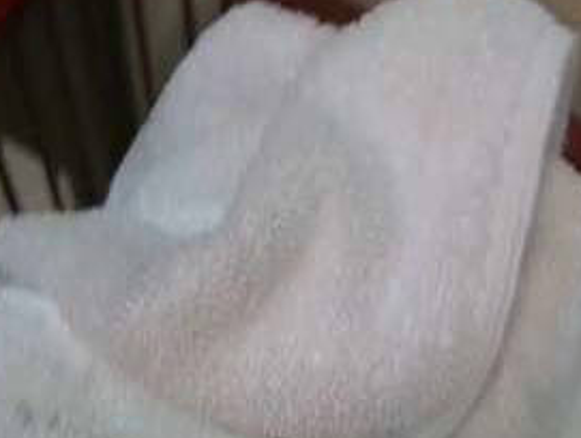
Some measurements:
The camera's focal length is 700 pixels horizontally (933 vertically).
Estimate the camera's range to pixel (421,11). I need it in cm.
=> roughly 23.6 cm
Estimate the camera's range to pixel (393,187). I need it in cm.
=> roughly 21.3 cm
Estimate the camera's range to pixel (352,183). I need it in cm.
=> roughly 21.5 cm
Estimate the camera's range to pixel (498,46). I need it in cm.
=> roughly 22.4 cm
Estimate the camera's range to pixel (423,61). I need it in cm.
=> roughly 22.7 cm
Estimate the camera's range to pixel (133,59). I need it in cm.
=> roughly 38.3 cm
